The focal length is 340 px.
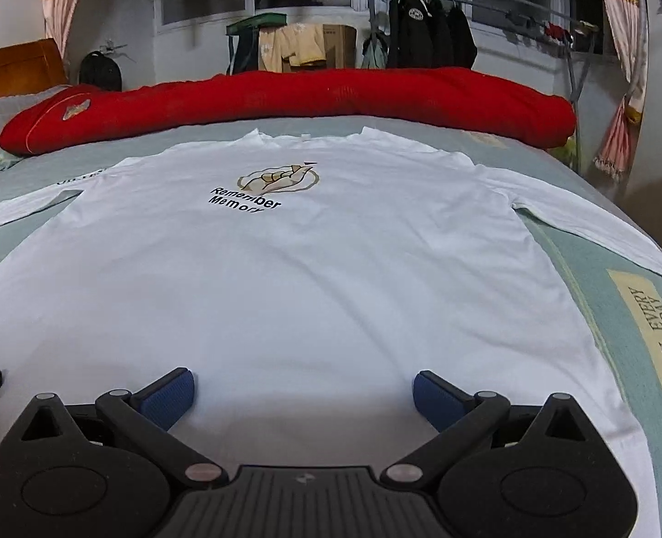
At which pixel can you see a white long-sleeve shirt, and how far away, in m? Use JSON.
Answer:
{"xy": [271, 278], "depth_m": 0.192}

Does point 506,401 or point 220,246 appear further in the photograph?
point 220,246

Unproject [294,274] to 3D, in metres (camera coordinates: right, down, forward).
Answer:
(-0.021, 0.003, 0.196)

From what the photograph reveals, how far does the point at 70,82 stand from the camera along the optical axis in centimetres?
122.1

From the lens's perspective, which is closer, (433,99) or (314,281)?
(314,281)

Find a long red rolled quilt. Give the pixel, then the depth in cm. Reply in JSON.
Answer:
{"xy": [317, 100], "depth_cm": 66.6}

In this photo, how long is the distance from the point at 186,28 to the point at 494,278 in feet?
8.982

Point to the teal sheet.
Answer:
(647, 338)

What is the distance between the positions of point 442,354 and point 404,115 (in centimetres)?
66.5

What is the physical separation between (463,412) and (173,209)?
0.876ft

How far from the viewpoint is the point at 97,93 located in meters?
0.867

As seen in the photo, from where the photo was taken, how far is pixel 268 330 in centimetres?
16.0

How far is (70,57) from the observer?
46.40 inches

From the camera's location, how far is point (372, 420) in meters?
0.123

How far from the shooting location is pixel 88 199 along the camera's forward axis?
0.304 meters

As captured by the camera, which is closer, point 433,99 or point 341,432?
point 341,432

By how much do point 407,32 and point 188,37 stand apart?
5.542 ft

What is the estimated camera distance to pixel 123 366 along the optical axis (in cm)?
13.5

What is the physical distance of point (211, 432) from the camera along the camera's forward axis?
0.375ft

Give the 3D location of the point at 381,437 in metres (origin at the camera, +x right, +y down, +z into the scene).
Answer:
(0.020, 0.063, 0.117)
